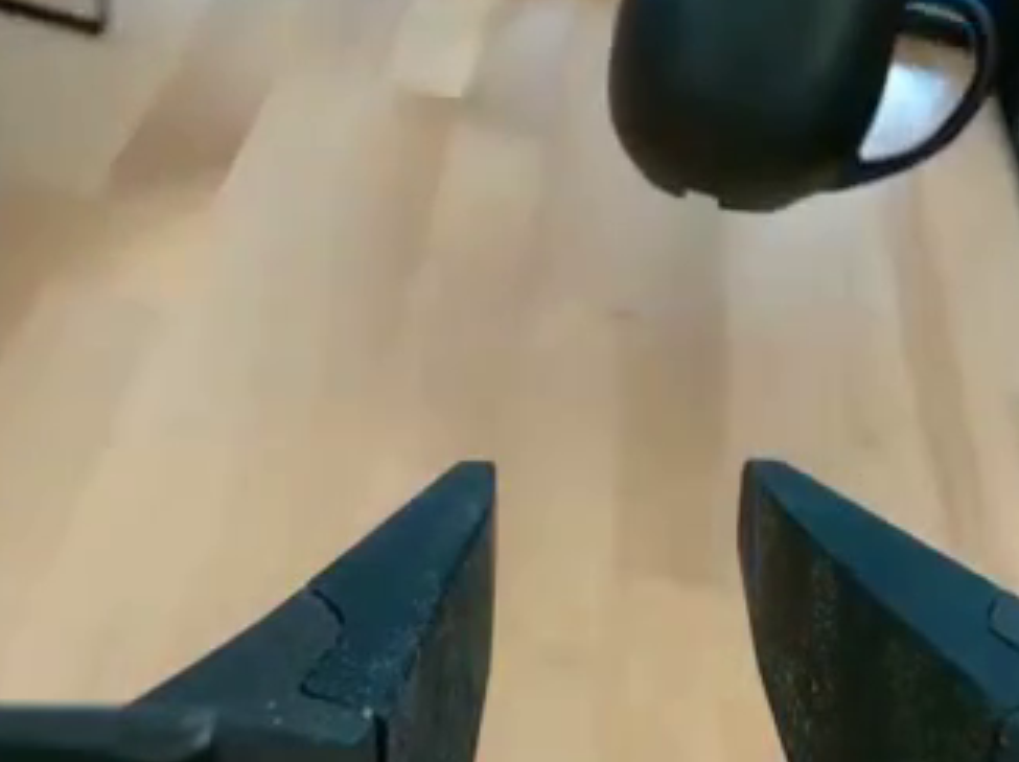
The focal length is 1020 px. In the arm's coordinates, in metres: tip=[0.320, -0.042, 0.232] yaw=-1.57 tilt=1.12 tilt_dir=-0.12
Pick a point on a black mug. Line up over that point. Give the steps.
Black mug: at (757, 23)
Spot straight below the gripper: below the image
Gap right in the image: about 0.084 m
Gap up in the image: about 0.236 m
Image right, in the arm's axes = (cos(yaw), sin(yaw)) = (cos(-1.57), sin(-1.57)) = (0.001, -1.000)
Image up, in the arm's axes = (-sin(yaw), cos(yaw)) = (1.000, 0.001)
Move = gap right * image right + gap up * image up = 0.084 * (0.001, -1.000) + 0.236 * (1.000, 0.001) = (0.236, -0.084) m
Target = tip + move = (0.320, -0.042) + (0.236, -0.084) = (0.556, -0.126) m
Length of the move = sqrt(0.236^2 + (-0.084)^2) = 0.251 m
Lined up before the move (within 0.02 m)? 0.251 >= 0.02, so no
